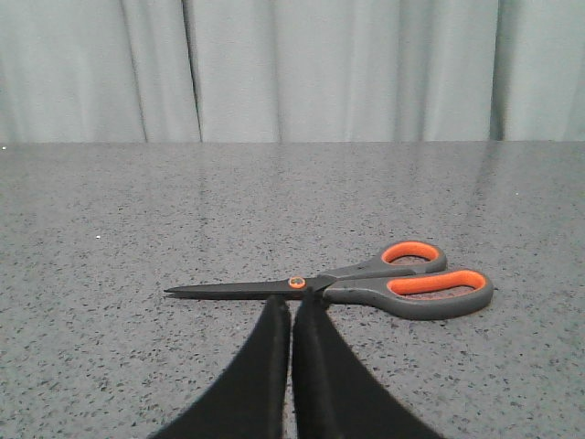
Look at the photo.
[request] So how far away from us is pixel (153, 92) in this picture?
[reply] Estimated at 57.1 cm.
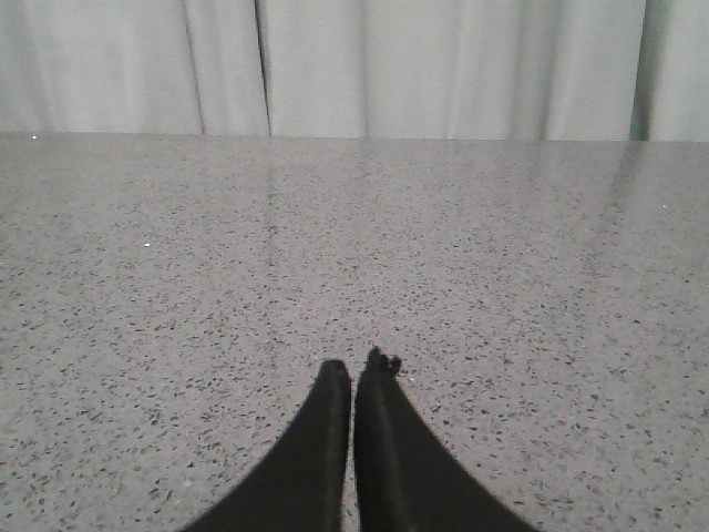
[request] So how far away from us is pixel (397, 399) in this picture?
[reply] Estimated at 9.5 cm.
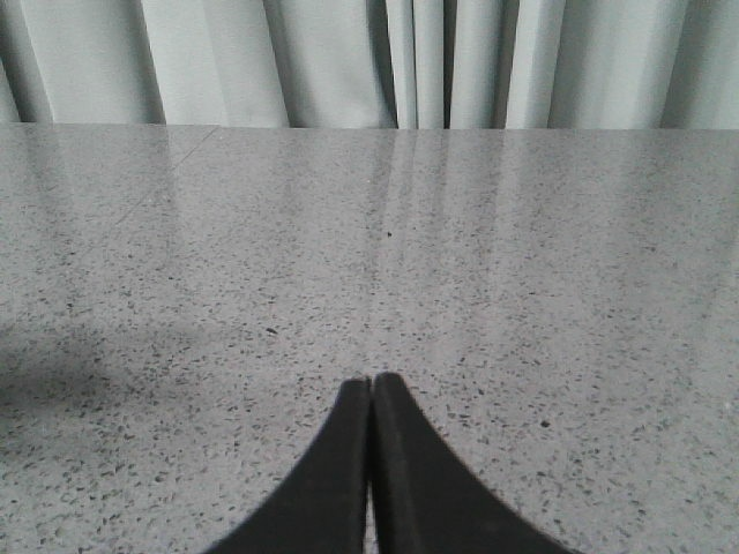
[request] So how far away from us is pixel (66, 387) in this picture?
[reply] Estimated at 23.5 cm.
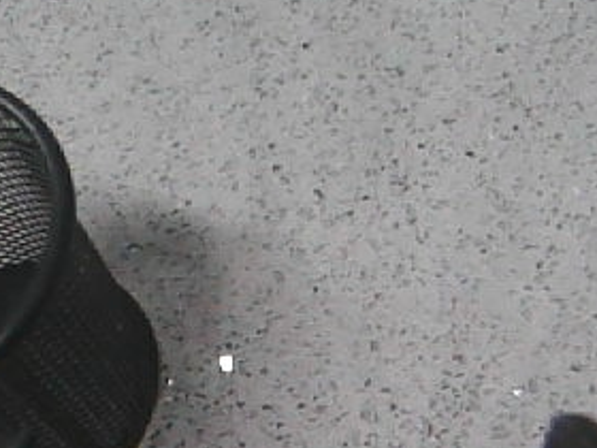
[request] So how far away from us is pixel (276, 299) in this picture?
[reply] Estimated at 31.8 cm.
